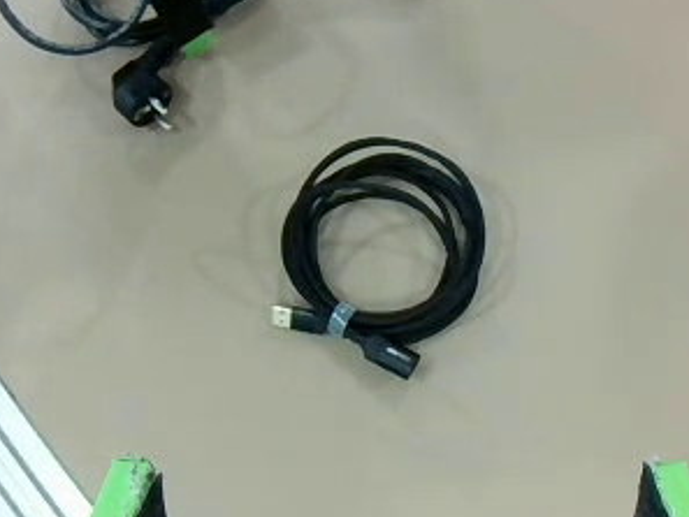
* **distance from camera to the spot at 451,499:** 48.3 centimeters
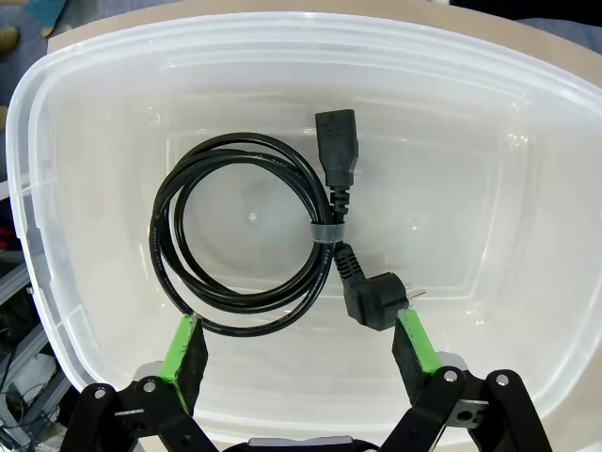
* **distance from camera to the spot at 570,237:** 17.0 centimeters
